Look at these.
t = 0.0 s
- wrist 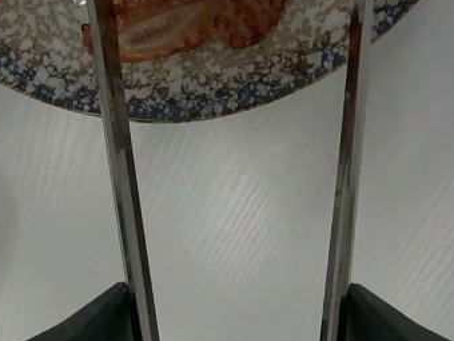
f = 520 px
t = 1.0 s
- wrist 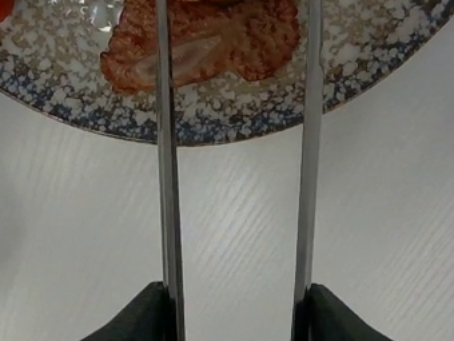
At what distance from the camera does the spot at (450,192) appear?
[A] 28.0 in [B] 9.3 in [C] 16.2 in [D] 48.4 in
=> [B]
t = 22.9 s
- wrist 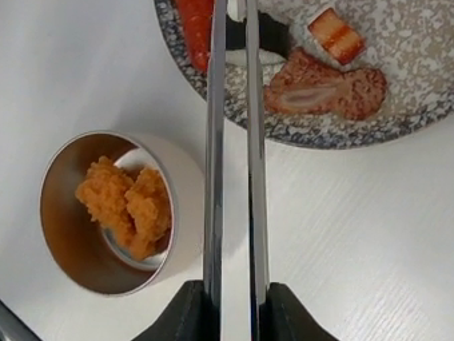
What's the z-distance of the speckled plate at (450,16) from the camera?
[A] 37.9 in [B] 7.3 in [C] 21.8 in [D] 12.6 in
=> [D]
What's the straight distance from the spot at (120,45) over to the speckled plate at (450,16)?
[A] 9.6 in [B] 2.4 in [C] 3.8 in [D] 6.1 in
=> [A]
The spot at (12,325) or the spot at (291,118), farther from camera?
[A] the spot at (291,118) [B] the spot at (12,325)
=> [B]
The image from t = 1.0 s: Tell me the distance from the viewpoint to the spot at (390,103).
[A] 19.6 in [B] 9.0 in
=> [B]
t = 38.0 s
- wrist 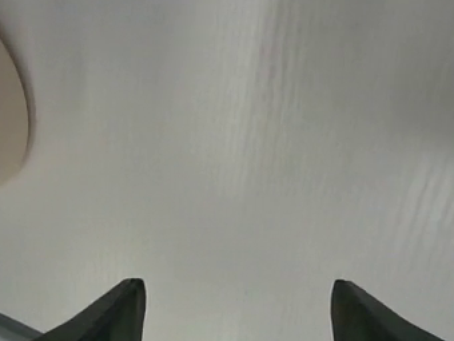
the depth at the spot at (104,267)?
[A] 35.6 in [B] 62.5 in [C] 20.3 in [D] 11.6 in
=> [D]
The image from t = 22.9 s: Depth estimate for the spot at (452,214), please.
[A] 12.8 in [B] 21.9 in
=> [A]
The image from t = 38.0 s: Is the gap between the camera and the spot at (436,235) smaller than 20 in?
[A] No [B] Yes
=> [B]
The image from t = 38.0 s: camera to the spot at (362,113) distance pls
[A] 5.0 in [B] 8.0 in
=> [B]
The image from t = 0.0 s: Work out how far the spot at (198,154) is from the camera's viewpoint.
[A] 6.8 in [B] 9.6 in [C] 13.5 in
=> [B]
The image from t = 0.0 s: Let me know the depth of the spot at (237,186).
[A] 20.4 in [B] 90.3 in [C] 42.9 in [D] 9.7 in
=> [D]
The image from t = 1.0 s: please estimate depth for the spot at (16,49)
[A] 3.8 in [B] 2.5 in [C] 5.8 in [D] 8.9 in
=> [D]
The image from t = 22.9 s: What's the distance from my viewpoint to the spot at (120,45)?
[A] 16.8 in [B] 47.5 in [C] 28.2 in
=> [A]
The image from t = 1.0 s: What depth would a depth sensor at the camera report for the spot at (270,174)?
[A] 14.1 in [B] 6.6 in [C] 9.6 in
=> [C]
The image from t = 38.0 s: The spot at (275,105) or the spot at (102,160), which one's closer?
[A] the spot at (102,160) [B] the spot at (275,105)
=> [B]
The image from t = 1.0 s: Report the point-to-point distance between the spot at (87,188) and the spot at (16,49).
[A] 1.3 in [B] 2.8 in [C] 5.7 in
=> [B]
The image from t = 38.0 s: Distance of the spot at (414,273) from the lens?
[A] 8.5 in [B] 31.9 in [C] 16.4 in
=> [A]
